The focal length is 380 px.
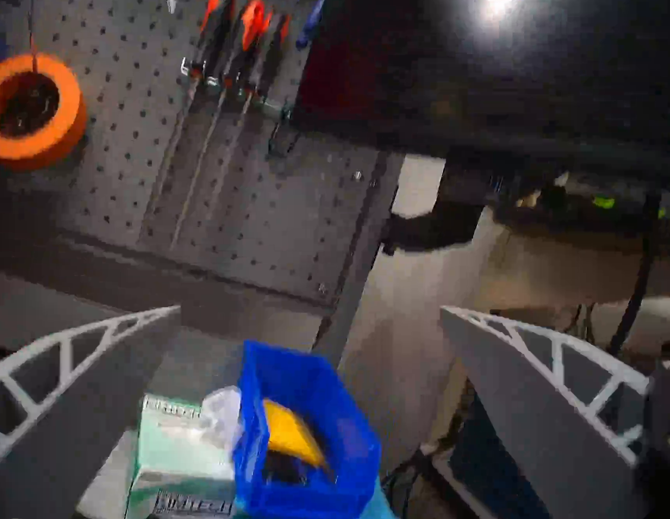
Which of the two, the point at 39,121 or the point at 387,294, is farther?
the point at 387,294

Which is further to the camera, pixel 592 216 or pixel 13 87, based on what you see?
pixel 592 216

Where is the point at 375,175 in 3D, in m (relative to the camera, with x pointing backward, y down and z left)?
(-0.495, -0.109, -0.055)

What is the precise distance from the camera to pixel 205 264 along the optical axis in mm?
447

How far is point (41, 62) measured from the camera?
32.0 cm

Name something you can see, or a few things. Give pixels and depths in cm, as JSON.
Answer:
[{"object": "pegboard", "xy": [121, 84], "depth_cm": 38.2}]

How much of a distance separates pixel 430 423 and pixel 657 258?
488 mm

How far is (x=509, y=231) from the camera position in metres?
0.662

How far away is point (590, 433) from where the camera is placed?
2.37 inches

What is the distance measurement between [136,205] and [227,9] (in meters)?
0.247

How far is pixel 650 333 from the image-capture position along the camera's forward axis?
0.907 meters

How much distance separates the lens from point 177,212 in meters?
0.426

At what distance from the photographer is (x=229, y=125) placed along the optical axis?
426 millimetres

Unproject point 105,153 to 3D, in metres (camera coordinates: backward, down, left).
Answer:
(-0.391, -0.116, 0.259)

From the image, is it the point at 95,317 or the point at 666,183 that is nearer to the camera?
the point at 666,183

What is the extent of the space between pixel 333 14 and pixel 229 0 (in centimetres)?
20.1

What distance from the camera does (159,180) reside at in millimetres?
414
